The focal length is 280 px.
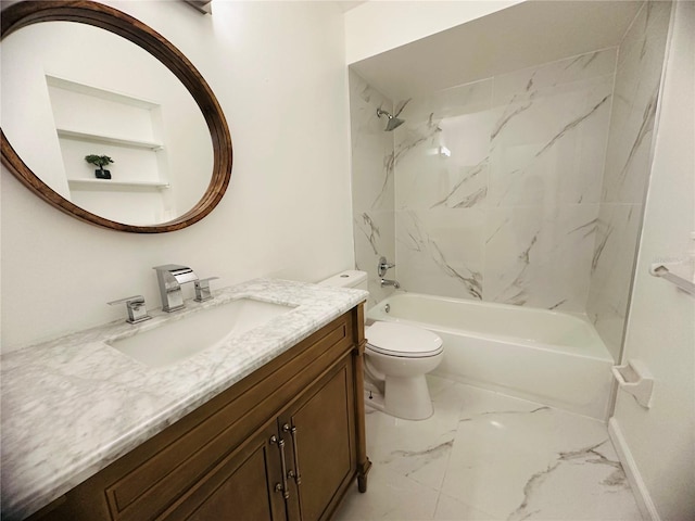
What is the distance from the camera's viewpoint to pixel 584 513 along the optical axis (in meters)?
1.07

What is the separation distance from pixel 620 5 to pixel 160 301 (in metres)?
2.39

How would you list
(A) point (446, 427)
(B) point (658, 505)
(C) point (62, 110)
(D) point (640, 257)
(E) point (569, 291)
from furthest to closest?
(E) point (569, 291), (A) point (446, 427), (D) point (640, 257), (B) point (658, 505), (C) point (62, 110)

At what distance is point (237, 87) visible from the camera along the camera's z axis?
1153 mm

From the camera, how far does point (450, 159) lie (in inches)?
90.4

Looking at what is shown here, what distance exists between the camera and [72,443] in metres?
0.38

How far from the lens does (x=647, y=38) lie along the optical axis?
132cm

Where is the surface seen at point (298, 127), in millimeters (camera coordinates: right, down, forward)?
(-255, -687, 1451)

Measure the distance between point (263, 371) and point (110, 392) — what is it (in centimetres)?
28

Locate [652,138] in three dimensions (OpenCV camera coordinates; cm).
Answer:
(133, -53, 123)

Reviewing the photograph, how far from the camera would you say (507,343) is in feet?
5.48

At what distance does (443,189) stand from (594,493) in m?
1.98

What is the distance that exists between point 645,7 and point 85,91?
231cm

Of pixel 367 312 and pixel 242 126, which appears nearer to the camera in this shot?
pixel 242 126

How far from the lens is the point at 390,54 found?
1.68m

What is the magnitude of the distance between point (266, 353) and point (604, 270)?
207 centimetres

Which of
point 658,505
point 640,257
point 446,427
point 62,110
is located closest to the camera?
point 62,110

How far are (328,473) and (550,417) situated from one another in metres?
1.35

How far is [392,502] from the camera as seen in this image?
114 cm

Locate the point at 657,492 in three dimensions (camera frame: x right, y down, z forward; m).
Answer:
(1.10, 0.82, 1.00)

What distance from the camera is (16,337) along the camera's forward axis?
2.19 feet

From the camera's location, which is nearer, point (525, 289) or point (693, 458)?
point (693, 458)

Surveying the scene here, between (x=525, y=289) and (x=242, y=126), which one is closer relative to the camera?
(x=242, y=126)
